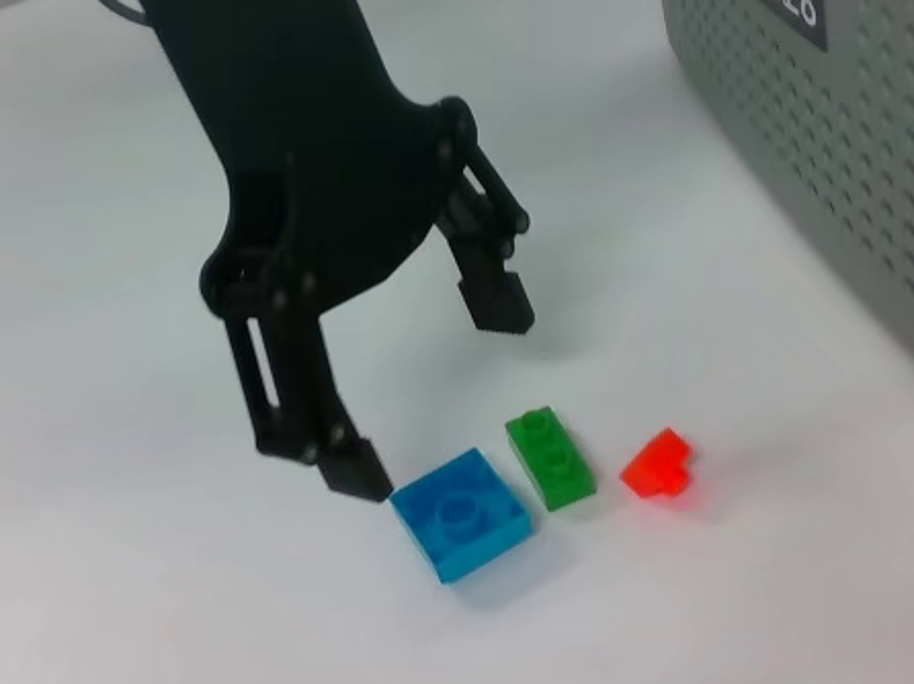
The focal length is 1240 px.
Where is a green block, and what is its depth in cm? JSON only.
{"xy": [552, 453], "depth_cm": 37.4}
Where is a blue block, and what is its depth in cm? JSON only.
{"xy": [470, 515], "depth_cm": 36.7}
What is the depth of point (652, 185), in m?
0.47
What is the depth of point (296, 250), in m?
0.31
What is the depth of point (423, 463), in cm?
40.0
